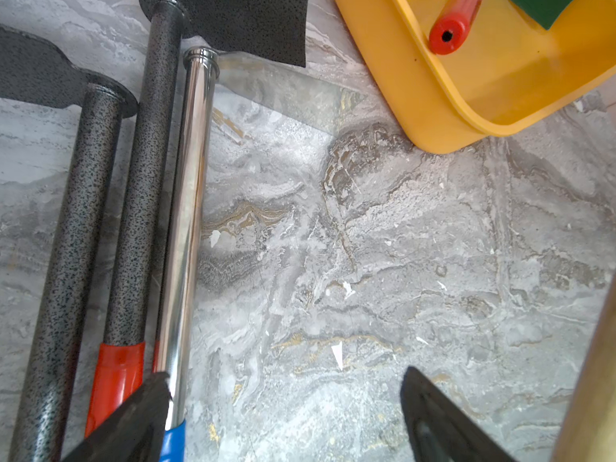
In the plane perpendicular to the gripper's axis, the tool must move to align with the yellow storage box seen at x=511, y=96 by 0.280 metres to the right and 0.073 metres up.
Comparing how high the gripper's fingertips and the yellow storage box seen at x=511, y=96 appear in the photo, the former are lower.
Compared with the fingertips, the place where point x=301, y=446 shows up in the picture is lower.
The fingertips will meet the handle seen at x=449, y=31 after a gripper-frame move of 0.118 metres to the right, 0.118 metres up and 0.168 metres forward.
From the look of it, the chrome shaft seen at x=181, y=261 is 0.170 metres from the camera.
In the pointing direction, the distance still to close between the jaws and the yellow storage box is 0.302 metres.
